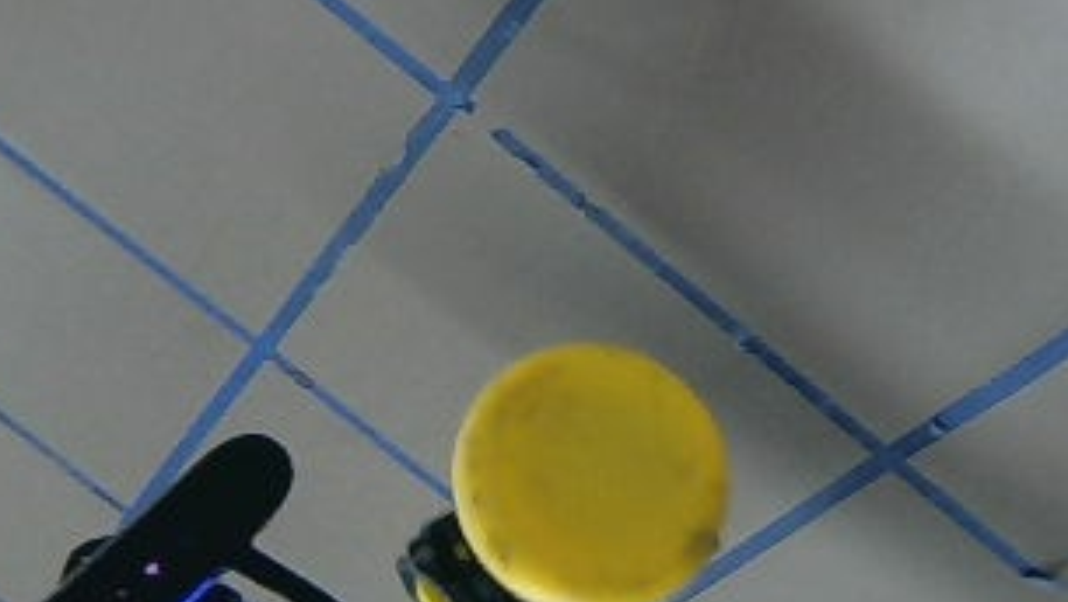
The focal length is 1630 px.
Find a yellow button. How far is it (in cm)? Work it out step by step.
Position in the image: (586, 474)
Endpoints: (456, 483), (726, 483)
Apparent size = 726 − 456 = 270 px
True size ≈ 7.2 cm
Distance from the camera = focal length × true size ÷ apparent size = 1630 × 7.2 ÷ 270 = 43.5 cm
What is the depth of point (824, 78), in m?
0.58
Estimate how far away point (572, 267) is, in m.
0.70
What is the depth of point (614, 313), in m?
0.70
